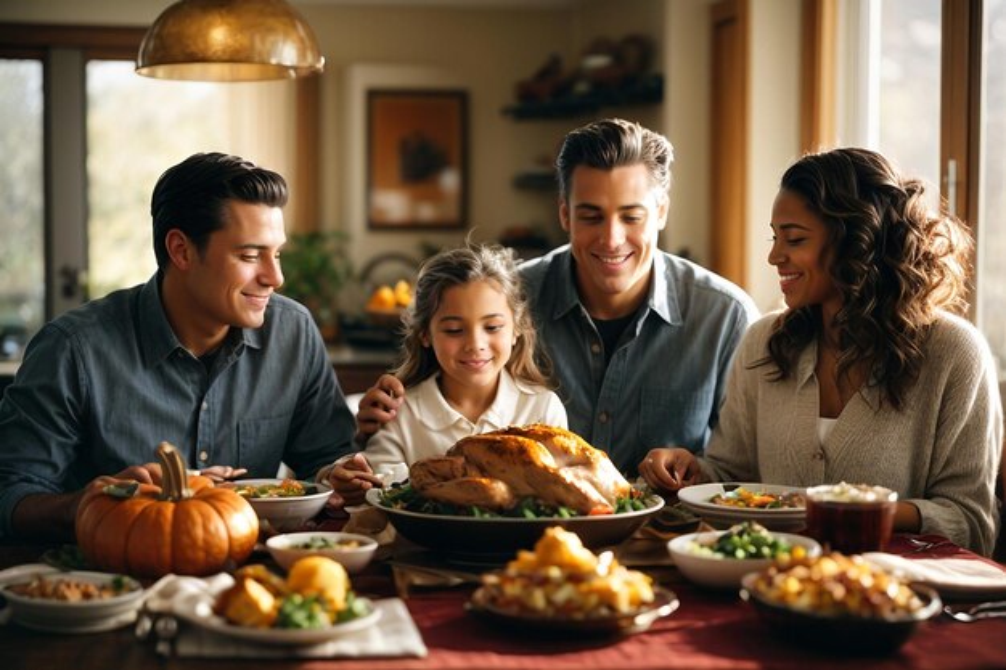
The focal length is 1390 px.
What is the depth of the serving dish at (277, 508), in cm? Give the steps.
Edges: (223, 485), (328, 487)
True size ~ 18.0 cm
Size in the image = sqrt((328 - 223)**2 + (487 - 485)**2) = 105 px
Distance from the camera = focal length * true size / size in the image = 1390 * 18.0 / 105 = 238.3 cm
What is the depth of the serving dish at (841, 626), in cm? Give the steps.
Edges: (740, 597), (941, 610)
True size ~ 24.2 cm
Size in the image = sqrt((941 - 740)**2 + (610 - 597)**2) = 201 px
Distance from the camera = focal length * true size / size in the image = 1390 * 24.2 / 201 = 167.4 cm
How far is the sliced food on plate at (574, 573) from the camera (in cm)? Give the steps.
Edges: (482, 577), (678, 604)
True size ~ 24.7 cm
Size in the image = sqrt((678 - 482)**2 + (604 - 577)**2) = 198 px
Distance from the camera = focal length * true size / size in the image = 1390 * 24.7 / 198 = 173.4 cm
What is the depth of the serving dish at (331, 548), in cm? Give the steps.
Edges: (265, 548), (375, 555)
True size ~ 15.8 cm
Size in the image = sqrt((375 - 265)**2 + (555 - 548)**2) = 110 px
Distance from the camera = focal length * true size / size in the image = 1390 * 15.8 / 110 = 199.7 cm
